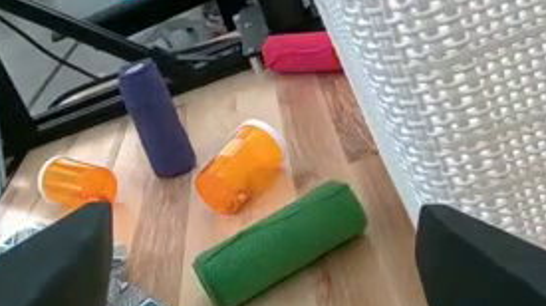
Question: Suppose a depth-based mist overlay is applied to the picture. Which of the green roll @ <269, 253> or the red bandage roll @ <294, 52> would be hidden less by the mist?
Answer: The green roll

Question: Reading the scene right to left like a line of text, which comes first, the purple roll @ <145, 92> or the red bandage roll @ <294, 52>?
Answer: The red bandage roll

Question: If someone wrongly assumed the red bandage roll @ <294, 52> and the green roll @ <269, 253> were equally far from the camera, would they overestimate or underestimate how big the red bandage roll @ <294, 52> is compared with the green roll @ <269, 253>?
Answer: Underestimate

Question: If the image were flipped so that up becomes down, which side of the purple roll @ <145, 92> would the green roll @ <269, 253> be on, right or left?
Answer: Right

